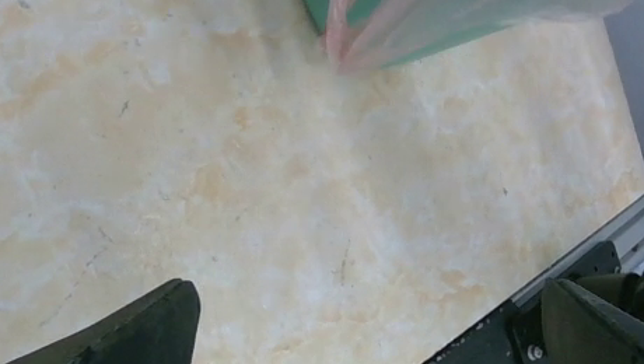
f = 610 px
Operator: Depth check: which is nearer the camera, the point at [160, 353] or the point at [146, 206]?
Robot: point at [160, 353]
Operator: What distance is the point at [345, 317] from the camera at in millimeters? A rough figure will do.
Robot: 407
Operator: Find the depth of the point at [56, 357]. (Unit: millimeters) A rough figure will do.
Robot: 95
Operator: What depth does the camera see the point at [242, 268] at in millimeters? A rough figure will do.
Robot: 368
